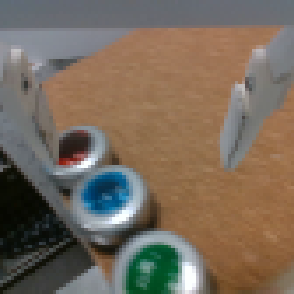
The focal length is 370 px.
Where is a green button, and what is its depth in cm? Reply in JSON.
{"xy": [155, 267], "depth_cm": 24.3}
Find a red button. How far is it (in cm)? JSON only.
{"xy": [71, 155], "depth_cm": 34.3}
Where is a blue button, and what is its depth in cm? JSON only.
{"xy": [106, 194], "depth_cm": 29.8}
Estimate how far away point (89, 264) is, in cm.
198.2
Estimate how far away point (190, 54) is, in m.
0.470
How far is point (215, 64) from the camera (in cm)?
44.0
